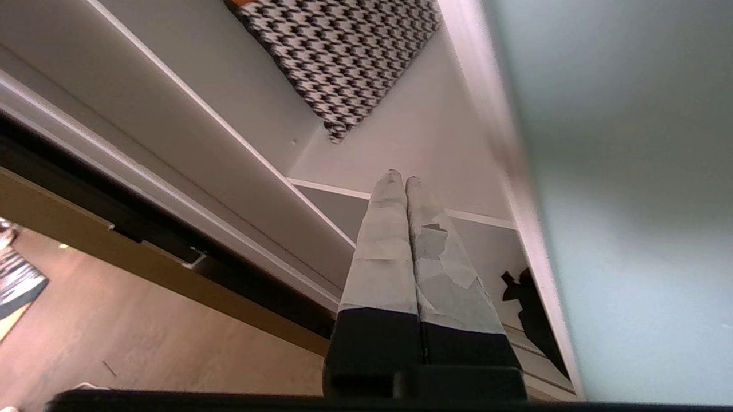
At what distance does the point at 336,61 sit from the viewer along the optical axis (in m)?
0.479

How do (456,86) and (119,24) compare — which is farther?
(456,86)

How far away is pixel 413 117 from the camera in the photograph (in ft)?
1.751

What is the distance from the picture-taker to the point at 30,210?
463 mm

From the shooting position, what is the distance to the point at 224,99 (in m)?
0.483

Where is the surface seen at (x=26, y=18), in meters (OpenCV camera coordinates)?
(-0.326, -0.180, 0.349)

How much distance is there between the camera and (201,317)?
4.329 ft

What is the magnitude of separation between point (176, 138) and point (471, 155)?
0.371m

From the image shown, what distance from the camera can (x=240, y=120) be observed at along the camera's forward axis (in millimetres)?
507

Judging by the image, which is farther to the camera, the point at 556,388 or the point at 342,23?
the point at 556,388

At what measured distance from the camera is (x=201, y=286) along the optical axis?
0.655m

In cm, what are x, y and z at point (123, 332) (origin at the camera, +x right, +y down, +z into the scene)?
(-95.3, 48.6, 142.2)

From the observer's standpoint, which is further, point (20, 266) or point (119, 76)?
point (20, 266)

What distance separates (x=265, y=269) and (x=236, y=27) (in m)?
0.433

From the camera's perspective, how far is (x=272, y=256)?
0.614 meters

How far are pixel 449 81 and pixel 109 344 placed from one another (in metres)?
1.580

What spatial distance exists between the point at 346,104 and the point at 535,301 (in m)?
0.504
